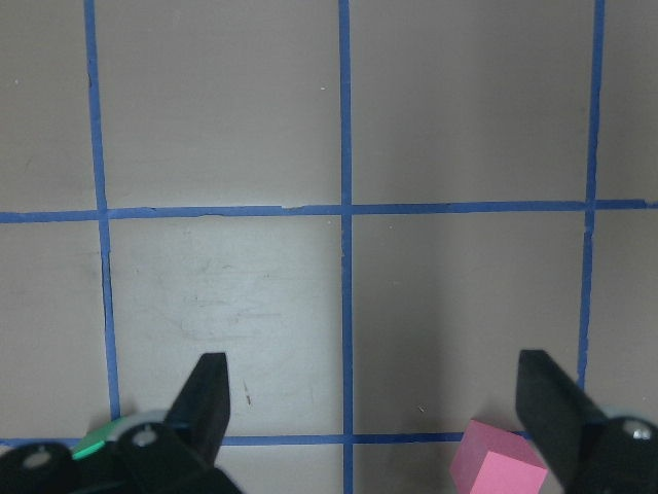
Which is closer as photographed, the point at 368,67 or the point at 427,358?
the point at 368,67

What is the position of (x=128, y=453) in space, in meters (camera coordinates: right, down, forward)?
(-0.041, 0.040, 0.093)

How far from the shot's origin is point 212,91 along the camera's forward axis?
0.46 metres

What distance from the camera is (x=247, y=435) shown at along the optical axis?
501 mm

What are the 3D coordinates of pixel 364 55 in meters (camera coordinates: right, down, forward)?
(0.026, -0.181, 0.457)

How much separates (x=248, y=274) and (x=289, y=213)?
0.07m

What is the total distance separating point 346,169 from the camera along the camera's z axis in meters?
0.47

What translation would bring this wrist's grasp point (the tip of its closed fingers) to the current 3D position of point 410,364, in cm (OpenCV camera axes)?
(6.4, 8.4, 33.3)

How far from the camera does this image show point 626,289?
0.48 m

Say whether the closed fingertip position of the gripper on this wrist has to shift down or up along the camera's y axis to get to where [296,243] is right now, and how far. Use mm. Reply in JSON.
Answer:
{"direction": "up", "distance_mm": 41}

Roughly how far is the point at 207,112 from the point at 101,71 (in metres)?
0.11

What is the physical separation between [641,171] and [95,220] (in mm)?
540

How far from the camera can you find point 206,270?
0.48m

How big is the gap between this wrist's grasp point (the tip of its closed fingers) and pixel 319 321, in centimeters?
33.1

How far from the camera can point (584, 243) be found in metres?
0.48

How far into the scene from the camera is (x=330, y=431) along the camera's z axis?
50.0 cm

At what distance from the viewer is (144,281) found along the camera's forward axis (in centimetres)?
48.2

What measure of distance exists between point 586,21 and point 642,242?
22.2 cm

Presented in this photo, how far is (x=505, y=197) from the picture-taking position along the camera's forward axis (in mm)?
474

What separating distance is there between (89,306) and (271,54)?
0.31 metres

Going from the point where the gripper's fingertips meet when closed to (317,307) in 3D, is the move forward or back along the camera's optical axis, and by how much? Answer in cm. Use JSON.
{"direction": "forward", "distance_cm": 32.6}

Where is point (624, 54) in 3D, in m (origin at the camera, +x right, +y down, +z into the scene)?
(0.275, -0.183, 0.458)

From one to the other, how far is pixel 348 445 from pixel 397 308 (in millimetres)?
154
